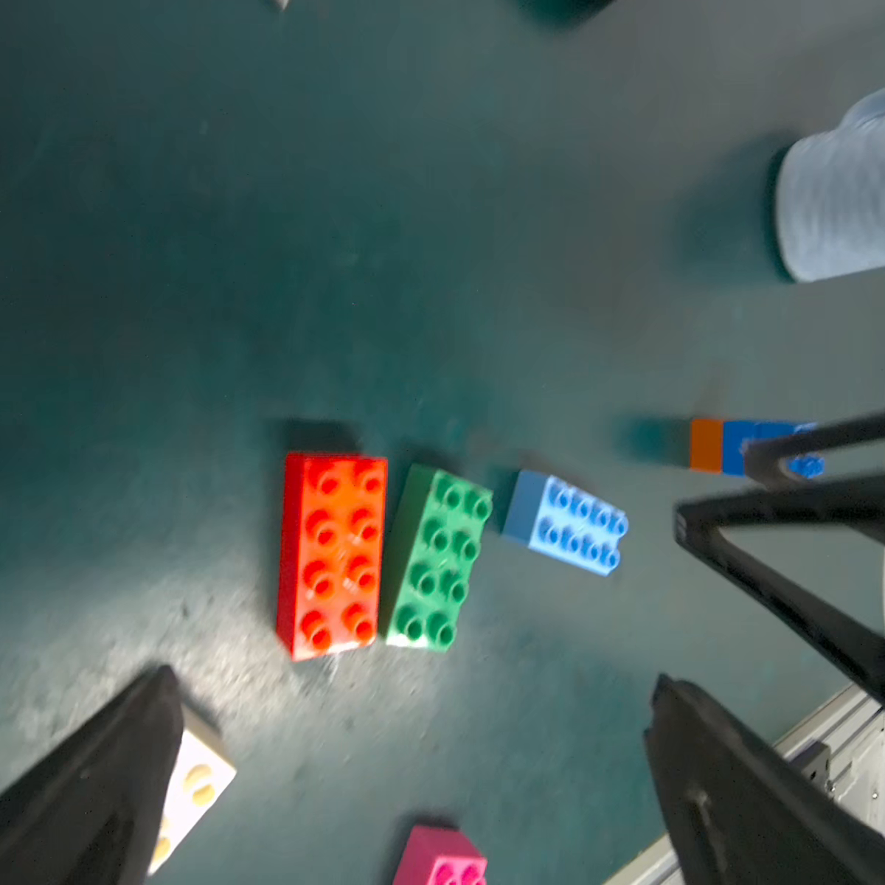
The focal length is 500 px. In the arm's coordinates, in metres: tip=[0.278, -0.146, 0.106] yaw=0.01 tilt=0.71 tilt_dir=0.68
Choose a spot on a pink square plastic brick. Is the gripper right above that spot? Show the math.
Pink square plastic brick: pixel (440, 855)
Spot straight below the gripper: (264, 571)
Offset right in the image ≈ 0.065 m
Offset up in the image ≈ -0.119 m
Image right, in the arm's axes = (cos(yaw), sin(yaw)) = (cos(0.01), sin(0.01)) = (1.000, 0.010)
Image up, in the arm's axes = (-sin(yaw), cos(yaw)) = (-0.010, 1.000)
Move = offset right · image right + offset up · image up = 0.065 · (1.000, 0.010) + (-0.119) · (-0.010, 1.000) = (0.066, -0.118) m
Target = tip + move = (0.278, -0.146) + (0.066, -0.118) = (0.344, -0.264) m
Length of the move = √(0.066² + (-0.118)²) = 0.135 m
Lined up (within 0.02 m)? 0.135 ≥ 0.02, so no
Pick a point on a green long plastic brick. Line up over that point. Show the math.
Green long plastic brick: pixel (445, 508)
Spot straight below the gripper: (264, 571)
Offset right in the image ≈ 0.063 m
Offset up in the image ≈ 0.017 m
Image right, in the arm's axes = (cos(yaw), sin(yaw)) = (cos(0.01), sin(0.01)) = (1.000, 0.010)
Image up, in the arm's axes = (-sin(yaw), cos(yaw)) = (-0.010, 1.000)
Move = offset right · image right + offset up · image up = 0.063 · (1.000, 0.010) + 0.017 · (-0.010, 1.000) = (0.063, 0.018) m
Target = tip + move = (0.278, -0.146) + (0.063, 0.018) = (0.341, -0.128) m
Length of the move = √(0.063² + 0.018²) = 0.066 m
Lined up already (within 0.02 m)? 0.066 ≥ 0.02, so no
